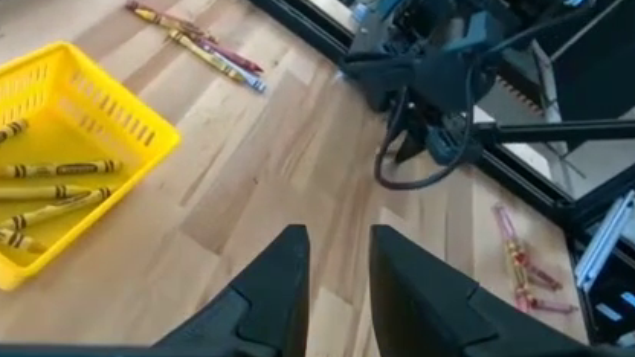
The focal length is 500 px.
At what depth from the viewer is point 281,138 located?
1.686 feet

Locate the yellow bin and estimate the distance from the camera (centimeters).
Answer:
(6, 168), 31.4 centimeters

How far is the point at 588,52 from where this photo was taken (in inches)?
156.47

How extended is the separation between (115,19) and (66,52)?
5.98 inches

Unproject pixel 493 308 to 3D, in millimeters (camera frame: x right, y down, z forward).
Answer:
(24, 18, 69)

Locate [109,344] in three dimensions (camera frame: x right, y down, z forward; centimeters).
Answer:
(-12.9, 10.2, 30.1)

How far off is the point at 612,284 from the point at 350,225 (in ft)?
1.748

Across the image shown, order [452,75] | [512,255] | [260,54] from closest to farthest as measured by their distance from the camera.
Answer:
[452,75] < [260,54] < [512,255]

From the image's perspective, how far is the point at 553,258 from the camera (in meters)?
0.690

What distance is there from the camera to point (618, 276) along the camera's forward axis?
2.566 feet

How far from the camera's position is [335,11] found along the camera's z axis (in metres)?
0.768

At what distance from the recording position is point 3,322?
0.274 meters

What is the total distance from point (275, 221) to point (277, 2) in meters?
0.346

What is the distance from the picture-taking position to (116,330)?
30.8 centimetres

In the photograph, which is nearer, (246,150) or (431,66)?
(431,66)

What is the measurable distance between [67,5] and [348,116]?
0.330 meters

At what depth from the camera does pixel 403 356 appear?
8.1 centimetres

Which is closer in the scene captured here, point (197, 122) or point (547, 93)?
point (197, 122)
